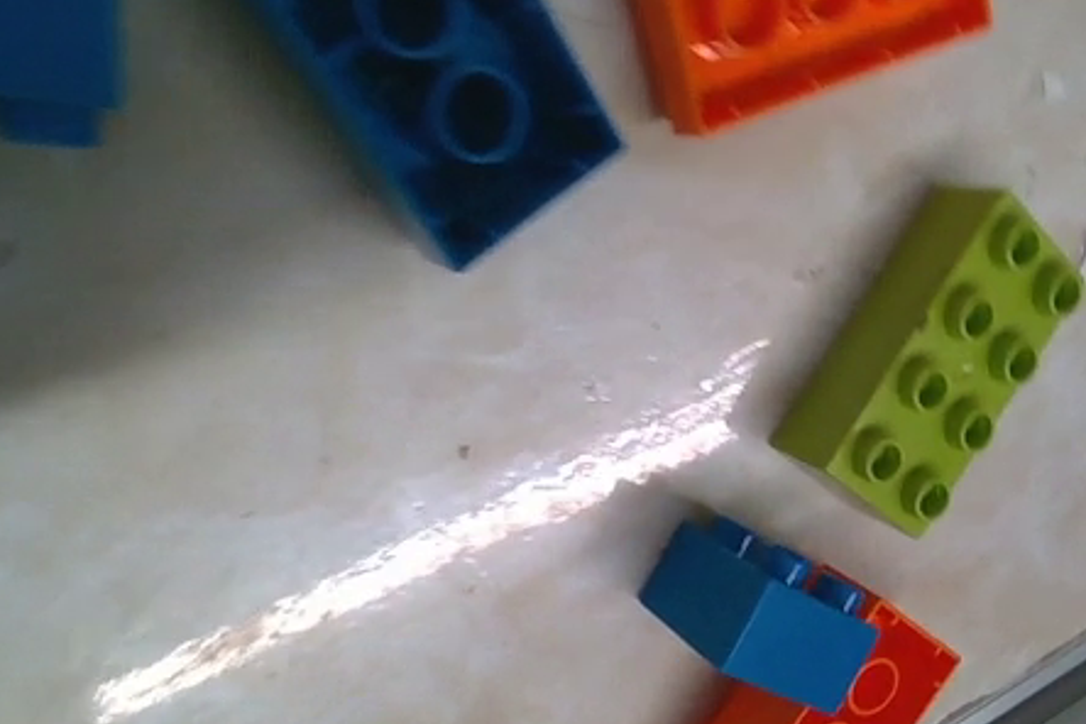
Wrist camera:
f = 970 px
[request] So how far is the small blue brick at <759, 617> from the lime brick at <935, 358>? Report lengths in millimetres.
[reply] 61mm
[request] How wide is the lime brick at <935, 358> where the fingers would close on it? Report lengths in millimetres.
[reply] 36mm
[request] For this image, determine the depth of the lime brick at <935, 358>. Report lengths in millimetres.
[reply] 184mm
